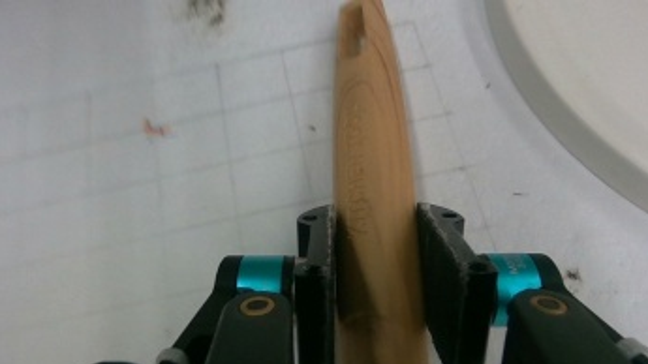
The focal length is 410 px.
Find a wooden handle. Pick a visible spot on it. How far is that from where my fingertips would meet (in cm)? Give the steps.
Where the fingertips would meet: at (366, 248), depth ≈ 11.2 cm
Wooden handle: at (382, 348), depth ≈ 7.9 cm
Forward = object depth - fingertip depth = 7.9 - 11.2 = -3.3 cm
Right of the fingertips ≈ 0.0 cm
Down from the fingertips ≈ 1.7 cm
Total distance = sqrt(forward^2 + right^2 + down^2) = sqrt((-3.3)^2 + 0.0^2 + 1.7^2) = 3.7 cm
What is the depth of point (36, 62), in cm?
15.4
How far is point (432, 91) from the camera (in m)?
0.134
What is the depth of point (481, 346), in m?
0.070
